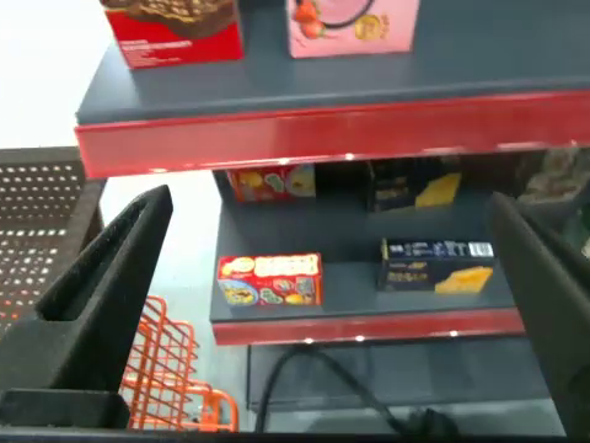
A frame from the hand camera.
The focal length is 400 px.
Query: Can you tell how far point (x=326, y=239) is from the camera?
a. 6.976 meters
b. 0.764 meters
c. 3.337 meters
d. 1.596 meters
Result: b
Query: Which lies at a shorter distance from the camera: point (x=489, y=304) or point (x=287, y=81)?
a. point (x=489, y=304)
b. point (x=287, y=81)
Result: b
Query: Say the depth of point (x=373, y=319).
a. 0.695 meters
b. 0.317 meters
Result: a
Query: Please give distance of point (x=582, y=172) from point (x=287, y=81).
a. 0.571 meters
b. 1.045 meters
c. 1.909 meters
d. 3.490 meters
Result: a
Query: How far away from the viewer does point (x=582, y=172) sit?
a. 1.116 meters
b. 3.418 meters
c. 0.638 meters
d. 1.953 meters
Result: c
Query: distance from camera to point (x=425, y=327)?
a. 0.705 meters
b. 1.437 meters
c. 1.007 meters
Result: a
Query: Point (x=358, y=350) — depth?
a. 1.148 meters
b. 0.534 meters
c. 2.465 meters
Result: a
